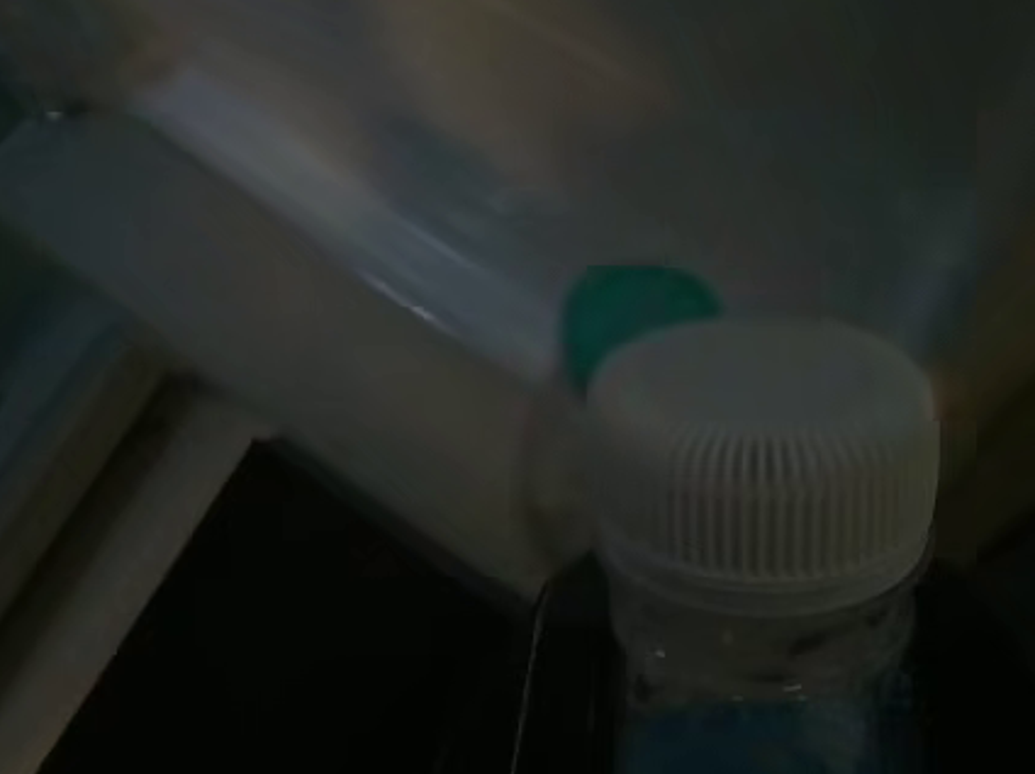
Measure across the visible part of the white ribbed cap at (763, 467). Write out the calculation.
Actual size ≈ 2.7 cm
Endpoints: (588, 467), (936, 467)
Size in pixels = 936 − 588 = 348 px
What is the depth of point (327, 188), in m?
0.345
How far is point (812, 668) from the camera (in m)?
0.074
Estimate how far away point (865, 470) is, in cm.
7.1
